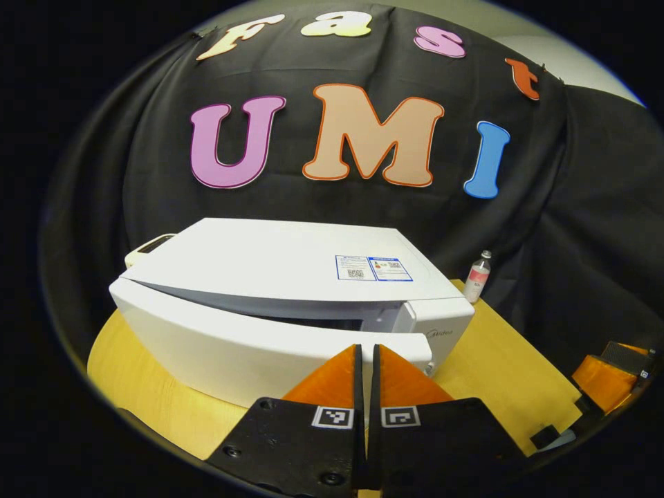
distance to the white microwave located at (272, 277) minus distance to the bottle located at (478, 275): -26.4 centimeters
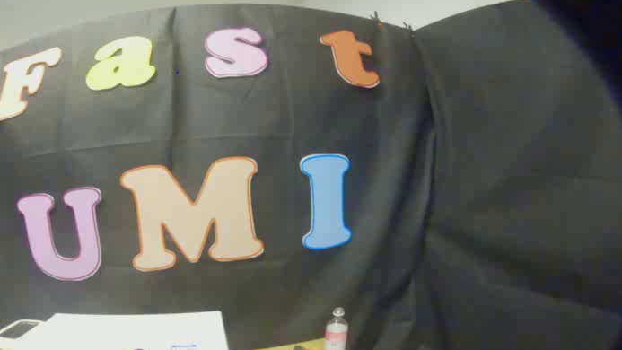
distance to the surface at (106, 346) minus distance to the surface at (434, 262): -58.9 centimeters
